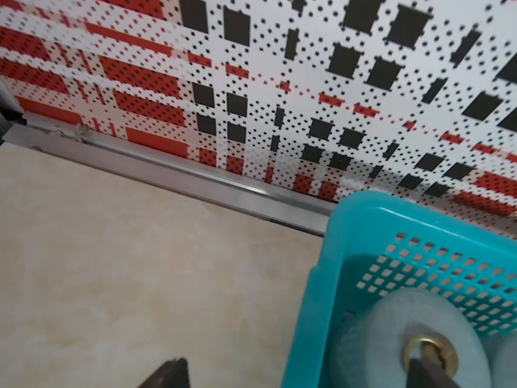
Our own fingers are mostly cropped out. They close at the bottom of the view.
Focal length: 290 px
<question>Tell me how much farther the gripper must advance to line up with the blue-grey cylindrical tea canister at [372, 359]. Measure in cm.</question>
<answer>About 4.3 cm</answer>
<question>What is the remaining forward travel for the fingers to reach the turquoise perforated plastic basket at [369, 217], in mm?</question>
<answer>About 105 mm</answer>
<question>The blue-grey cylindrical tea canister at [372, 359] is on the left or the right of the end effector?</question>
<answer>Right</answer>
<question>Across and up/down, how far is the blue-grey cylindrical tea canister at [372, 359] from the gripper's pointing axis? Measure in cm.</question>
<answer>Right 4.2 cm; down 4.9 cm</answer>
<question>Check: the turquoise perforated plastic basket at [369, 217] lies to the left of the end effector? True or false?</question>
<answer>False</answer>
